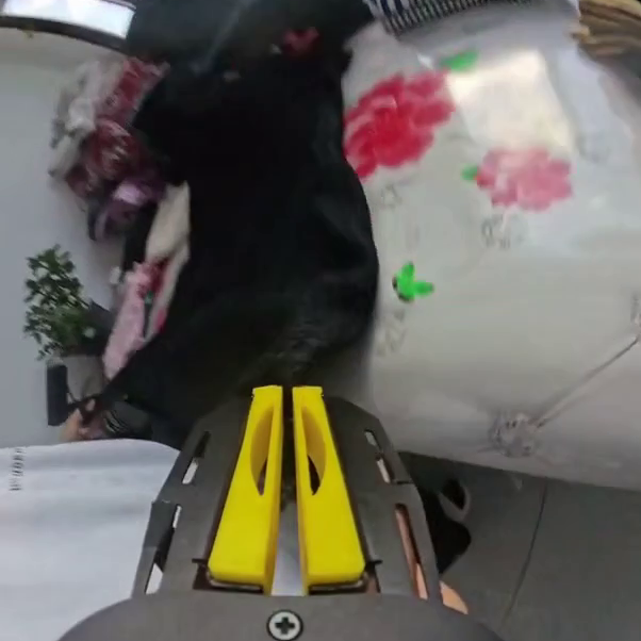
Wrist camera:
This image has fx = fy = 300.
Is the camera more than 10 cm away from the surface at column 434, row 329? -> yes
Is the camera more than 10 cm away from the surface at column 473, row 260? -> yes
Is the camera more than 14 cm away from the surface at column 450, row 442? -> yes
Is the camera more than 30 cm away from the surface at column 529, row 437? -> no
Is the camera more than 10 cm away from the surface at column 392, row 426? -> yes
